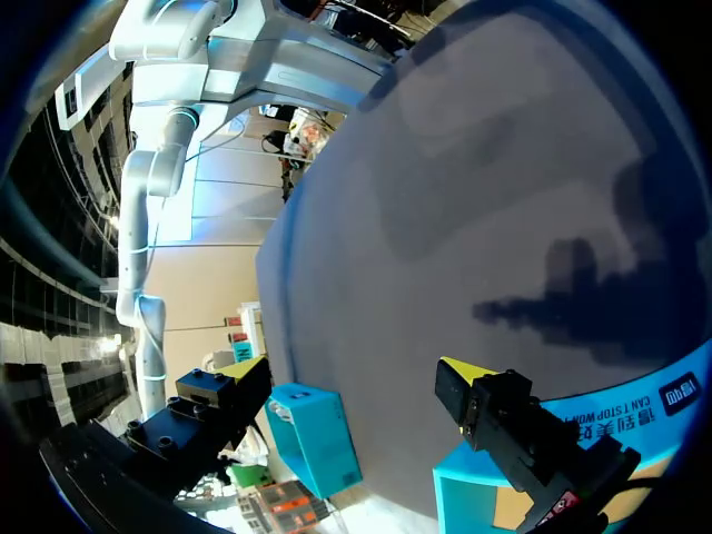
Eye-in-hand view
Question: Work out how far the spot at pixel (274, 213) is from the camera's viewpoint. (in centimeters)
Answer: 260.9 cm.

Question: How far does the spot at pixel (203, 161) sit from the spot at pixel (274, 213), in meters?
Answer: 1.131 m.

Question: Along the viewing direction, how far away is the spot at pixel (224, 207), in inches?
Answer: 88.1 in.

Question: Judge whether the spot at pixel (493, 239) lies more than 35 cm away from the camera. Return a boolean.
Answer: False

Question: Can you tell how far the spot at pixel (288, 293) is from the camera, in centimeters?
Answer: 79.5 cm.

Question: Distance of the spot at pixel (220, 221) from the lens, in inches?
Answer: 84.0 in.

